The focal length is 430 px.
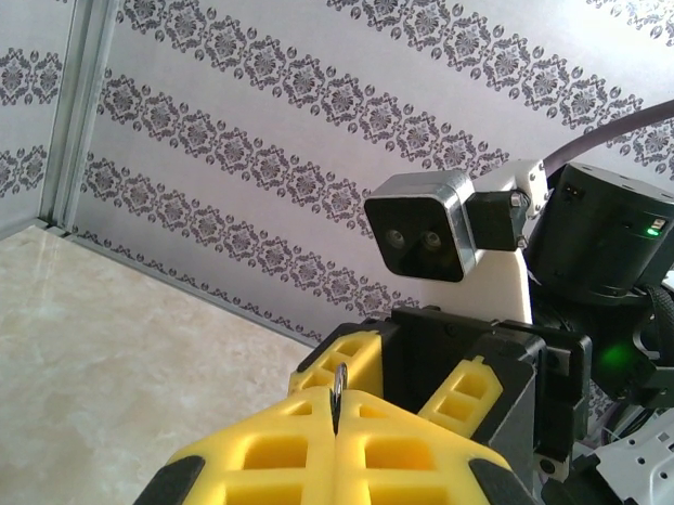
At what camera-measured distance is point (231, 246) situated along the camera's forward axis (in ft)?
2.302

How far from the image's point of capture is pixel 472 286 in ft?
0.614

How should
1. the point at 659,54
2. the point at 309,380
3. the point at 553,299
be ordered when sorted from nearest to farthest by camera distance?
the point at 309,380, the point at 553,299, the point at 659,54

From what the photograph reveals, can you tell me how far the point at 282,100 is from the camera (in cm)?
61.0

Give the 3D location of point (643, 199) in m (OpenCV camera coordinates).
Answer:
(0.145, -0.025, 0.201)

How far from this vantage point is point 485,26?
21.82 inches

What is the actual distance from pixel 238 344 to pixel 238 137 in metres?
0.302

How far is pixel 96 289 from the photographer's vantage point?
557mm

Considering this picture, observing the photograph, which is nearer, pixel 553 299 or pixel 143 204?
pixel 553 299

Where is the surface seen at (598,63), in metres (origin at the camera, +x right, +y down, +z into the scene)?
(0.344, -0.248, 0.559)

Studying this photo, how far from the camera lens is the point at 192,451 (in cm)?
6.6

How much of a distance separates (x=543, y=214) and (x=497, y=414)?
13.8cm

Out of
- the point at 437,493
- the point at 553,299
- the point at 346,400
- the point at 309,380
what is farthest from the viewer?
the point at 553,299

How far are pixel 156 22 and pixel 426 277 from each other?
594 mm

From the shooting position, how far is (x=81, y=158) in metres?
0.659

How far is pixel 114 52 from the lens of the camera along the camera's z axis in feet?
1.984

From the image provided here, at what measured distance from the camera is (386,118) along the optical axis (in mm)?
608

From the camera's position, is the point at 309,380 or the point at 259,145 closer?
the point at 309,380

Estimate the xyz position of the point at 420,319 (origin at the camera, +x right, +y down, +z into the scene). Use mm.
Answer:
(38, 30, 195)

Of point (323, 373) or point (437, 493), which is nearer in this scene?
point (437, 493)

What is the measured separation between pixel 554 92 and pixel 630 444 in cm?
43.6

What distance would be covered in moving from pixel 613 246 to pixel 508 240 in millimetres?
86

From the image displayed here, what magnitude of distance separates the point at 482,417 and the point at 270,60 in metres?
0.577
